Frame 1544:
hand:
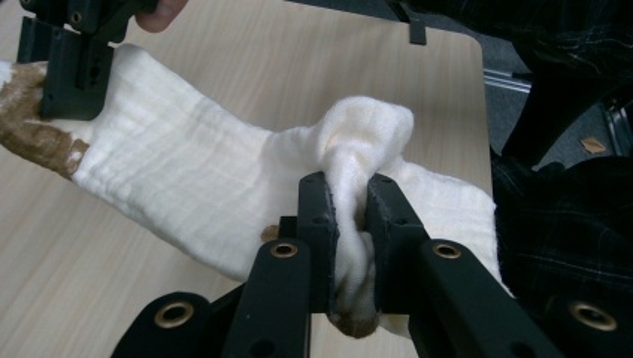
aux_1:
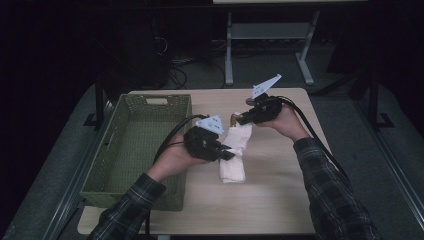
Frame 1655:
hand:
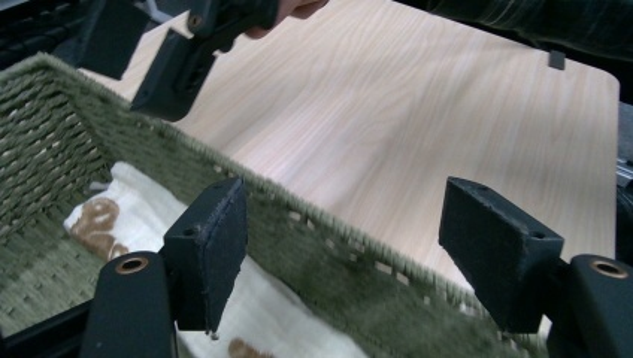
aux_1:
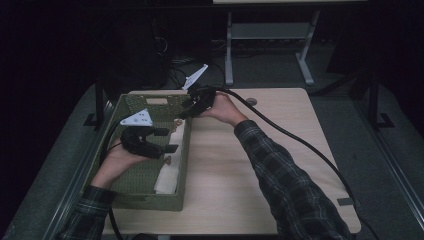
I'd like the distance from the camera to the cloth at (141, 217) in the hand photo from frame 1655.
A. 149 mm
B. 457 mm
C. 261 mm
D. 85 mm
C
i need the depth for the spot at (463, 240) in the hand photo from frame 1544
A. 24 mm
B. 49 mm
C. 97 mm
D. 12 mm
C
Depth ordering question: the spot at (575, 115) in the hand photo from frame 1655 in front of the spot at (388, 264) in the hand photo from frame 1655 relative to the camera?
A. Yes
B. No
B
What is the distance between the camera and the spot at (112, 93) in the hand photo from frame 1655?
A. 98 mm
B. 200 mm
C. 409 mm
B
